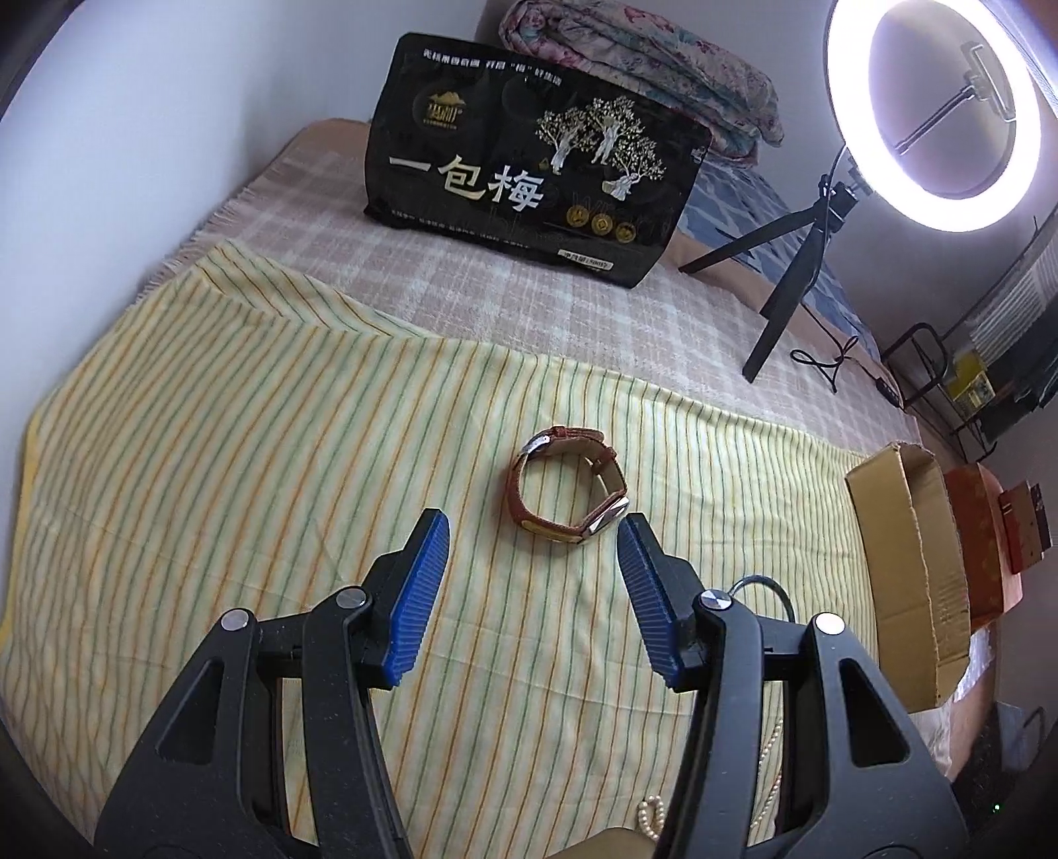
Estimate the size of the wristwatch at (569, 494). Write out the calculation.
Physical size ≈ 5.5 cm
Opposite edges: (535, 434), (592, 535)
Apparent size = sqrt((592 - 535)^2 + (535 - 434)^2) = 116 px
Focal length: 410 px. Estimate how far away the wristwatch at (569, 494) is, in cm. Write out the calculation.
Depth = focal length * physical size / apparent size = 410 * 5.5 / 116 = 19.4 cm
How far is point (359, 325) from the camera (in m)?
0.209
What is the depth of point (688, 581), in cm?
8.2
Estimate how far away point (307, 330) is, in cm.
19.6
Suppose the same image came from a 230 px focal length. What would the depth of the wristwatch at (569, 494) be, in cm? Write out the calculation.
Depth = focal length * physical size / apparent size = 230 * 5.5 / 116 = 10.9 cm
